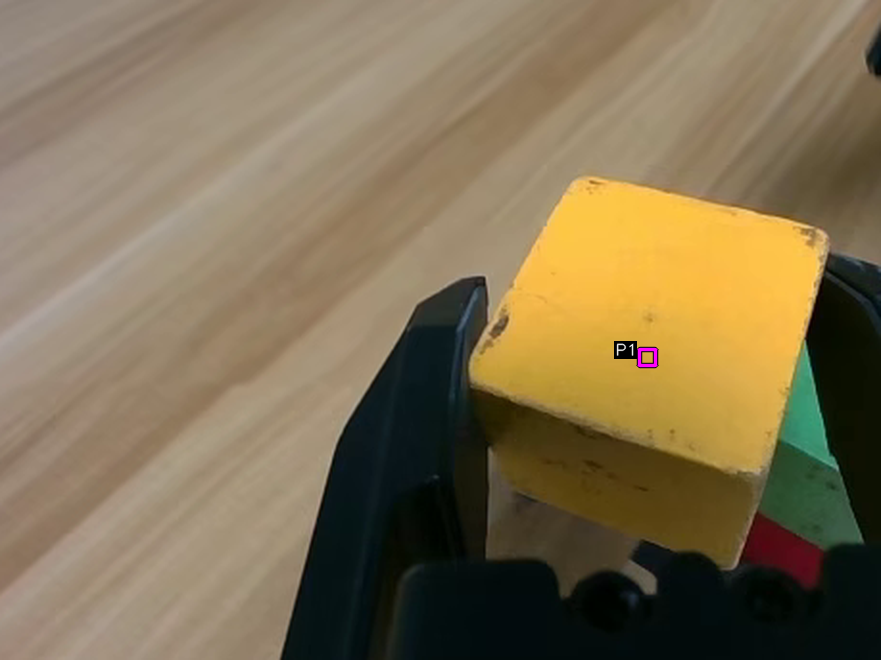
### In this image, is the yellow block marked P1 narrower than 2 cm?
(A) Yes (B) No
(B) No

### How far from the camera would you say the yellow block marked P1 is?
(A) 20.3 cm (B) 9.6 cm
(B) 9.6 cm

